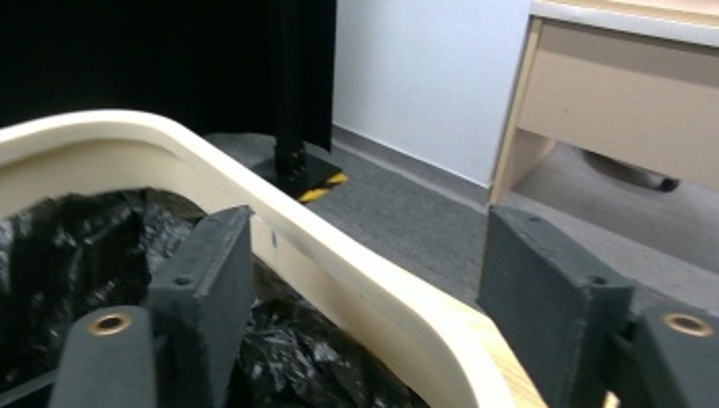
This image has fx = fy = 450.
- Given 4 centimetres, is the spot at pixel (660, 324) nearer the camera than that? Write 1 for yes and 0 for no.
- 0
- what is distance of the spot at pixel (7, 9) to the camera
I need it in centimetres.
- 99.6 centimetres
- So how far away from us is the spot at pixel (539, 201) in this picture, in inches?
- 66.5 inches
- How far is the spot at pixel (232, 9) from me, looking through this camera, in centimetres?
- 147.1 centimetres
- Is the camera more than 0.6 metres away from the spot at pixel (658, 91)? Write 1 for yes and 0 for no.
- 1
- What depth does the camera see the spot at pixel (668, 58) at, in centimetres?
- 114.1 centimetres
